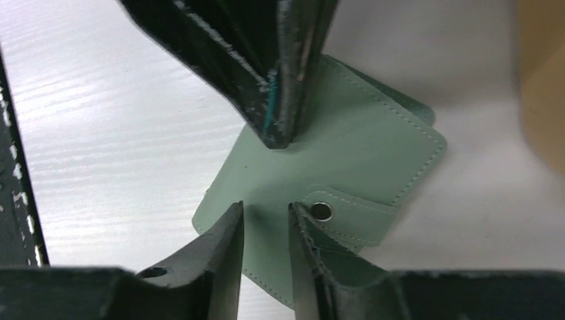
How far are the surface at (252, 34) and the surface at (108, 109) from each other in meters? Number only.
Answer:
0.121
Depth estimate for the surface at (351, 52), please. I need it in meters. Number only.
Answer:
0.158
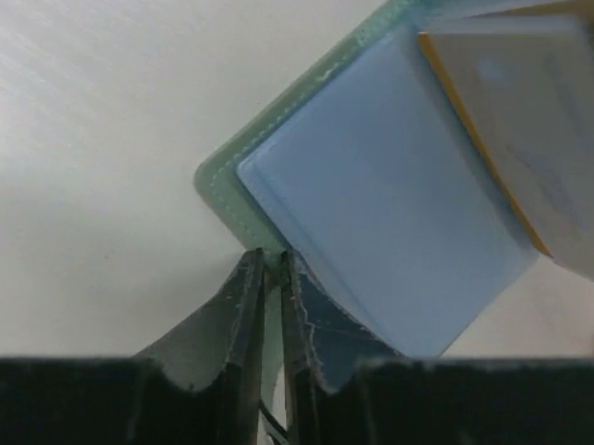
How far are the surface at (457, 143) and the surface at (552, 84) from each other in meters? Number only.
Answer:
0.046
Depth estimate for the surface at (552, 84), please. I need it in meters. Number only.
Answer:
0.119
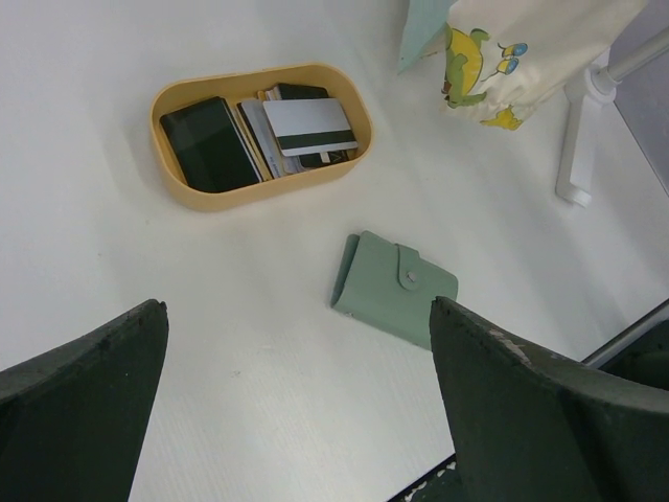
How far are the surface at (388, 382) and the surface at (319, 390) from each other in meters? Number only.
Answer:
0.064
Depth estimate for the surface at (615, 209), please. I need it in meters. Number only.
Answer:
0.571
